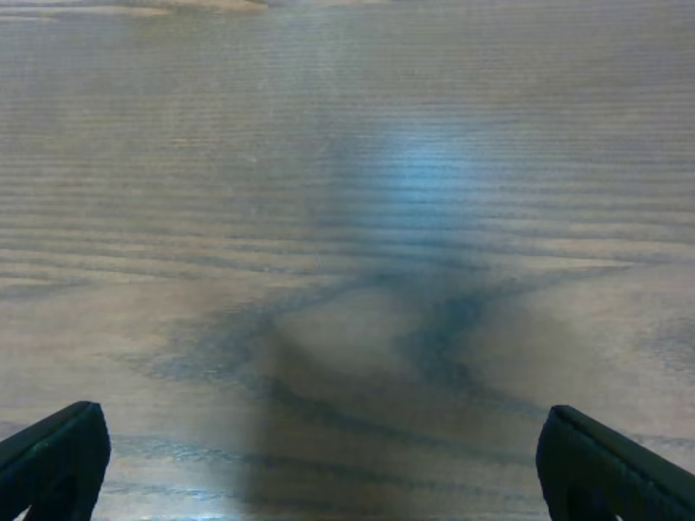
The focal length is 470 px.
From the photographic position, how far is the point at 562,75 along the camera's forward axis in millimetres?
265

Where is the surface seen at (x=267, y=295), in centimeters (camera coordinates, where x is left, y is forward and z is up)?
(3.7, 21.5, -1.6)

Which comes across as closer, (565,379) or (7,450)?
(7,450)

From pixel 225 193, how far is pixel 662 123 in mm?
228

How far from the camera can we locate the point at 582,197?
235 millimetres

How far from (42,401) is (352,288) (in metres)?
0.14

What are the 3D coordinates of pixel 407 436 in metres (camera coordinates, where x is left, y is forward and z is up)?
(-0.024, 0.191, -0.071)

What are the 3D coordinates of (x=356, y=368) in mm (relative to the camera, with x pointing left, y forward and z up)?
(-4, 202, -46)

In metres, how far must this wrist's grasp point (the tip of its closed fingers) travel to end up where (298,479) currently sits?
0.10

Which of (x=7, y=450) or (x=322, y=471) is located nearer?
(x=7, y=450)

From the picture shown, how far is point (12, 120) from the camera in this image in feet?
0.84

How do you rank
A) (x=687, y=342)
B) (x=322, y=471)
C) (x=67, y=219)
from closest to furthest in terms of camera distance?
(x=322, y=471) < (x=687, y=342) < (x=67, y=219)

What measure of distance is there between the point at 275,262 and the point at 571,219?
0.14m

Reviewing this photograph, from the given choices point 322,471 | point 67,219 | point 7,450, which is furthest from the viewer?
point 67,219

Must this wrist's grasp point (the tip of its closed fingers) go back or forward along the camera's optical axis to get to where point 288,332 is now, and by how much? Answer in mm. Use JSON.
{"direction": "forward", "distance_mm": 113}

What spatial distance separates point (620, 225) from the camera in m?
0.23

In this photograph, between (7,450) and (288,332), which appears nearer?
(7,450)

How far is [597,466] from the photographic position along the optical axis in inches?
3.07

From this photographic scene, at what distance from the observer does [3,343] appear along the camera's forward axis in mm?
206

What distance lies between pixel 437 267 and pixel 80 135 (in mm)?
207

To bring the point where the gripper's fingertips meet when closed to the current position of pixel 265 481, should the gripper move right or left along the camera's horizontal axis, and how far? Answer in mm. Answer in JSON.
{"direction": "left", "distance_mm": 26}

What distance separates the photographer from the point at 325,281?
0.714ft

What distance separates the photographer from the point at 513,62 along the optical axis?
0.882ft

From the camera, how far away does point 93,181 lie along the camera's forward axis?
240 millimetres

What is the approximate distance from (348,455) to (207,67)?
0.736 feet

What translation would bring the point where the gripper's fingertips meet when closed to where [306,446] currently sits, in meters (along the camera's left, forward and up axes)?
(0.010, 0.095, -0.042)

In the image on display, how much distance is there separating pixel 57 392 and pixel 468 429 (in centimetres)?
17.6
